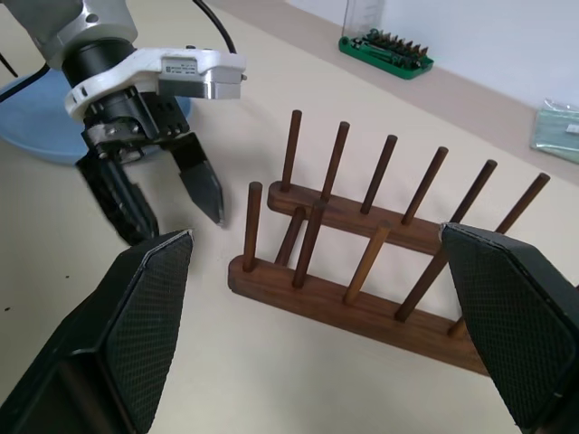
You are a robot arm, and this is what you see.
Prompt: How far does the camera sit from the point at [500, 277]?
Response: Looks like 75mm.

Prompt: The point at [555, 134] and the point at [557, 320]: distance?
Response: 589mm or so.

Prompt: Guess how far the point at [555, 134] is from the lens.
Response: Its depth is about 515mm.

